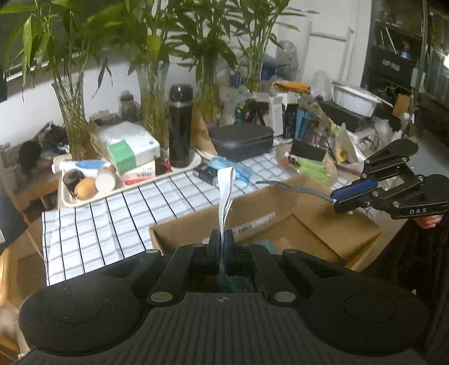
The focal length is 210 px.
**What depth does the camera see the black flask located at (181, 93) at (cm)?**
48.7

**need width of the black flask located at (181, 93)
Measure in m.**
0.058

